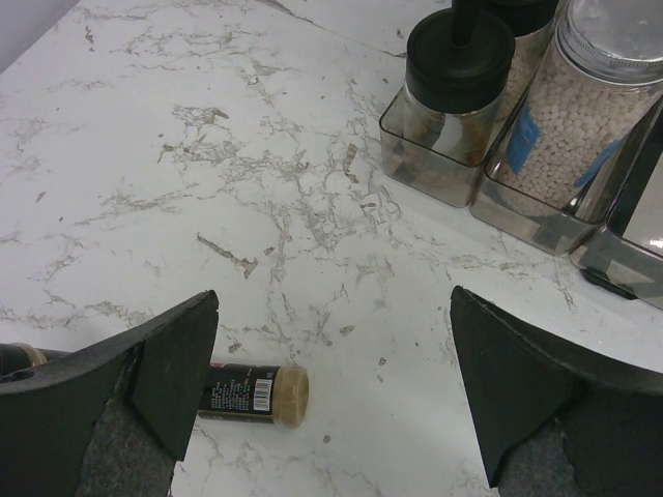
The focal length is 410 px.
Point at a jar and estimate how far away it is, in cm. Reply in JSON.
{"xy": [597, 82], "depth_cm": 18.4}
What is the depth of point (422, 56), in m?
0.233
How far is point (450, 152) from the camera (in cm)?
28.0
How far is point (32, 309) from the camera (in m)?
0.339
